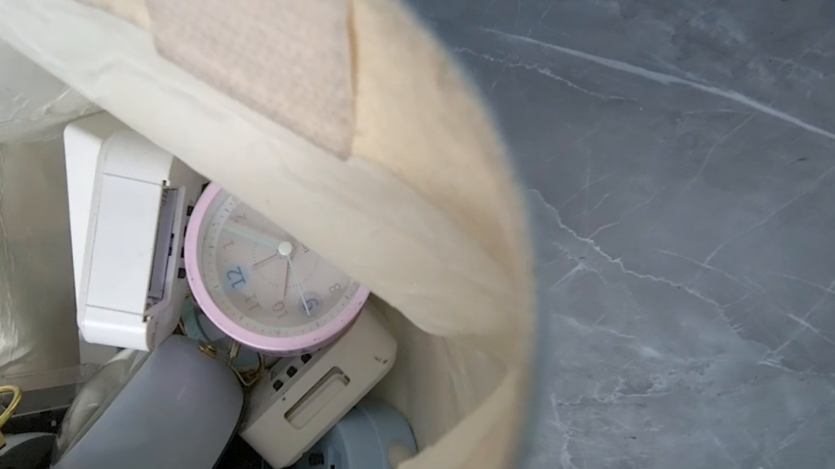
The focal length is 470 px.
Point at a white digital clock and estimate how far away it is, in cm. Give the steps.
Location: (124, 240)
Opposite edges: (71, 235), (185, 229)
Apparent size = sqrt((185 - 71)^2 + (235 - 229)^2) = 114 px
Actual size: about 4.8 cm
Distance = focal length * actual size / apparent size = 470 * 4.8 / 114 = 19.8 cm
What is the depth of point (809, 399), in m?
0.257
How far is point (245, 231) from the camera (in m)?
0.211
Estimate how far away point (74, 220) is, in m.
0.203
